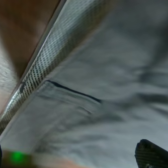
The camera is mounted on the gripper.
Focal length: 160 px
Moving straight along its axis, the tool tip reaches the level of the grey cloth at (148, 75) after 3.6 cm.
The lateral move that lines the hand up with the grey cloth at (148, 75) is 5.6 cm right.
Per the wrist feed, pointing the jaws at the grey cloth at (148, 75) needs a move up.
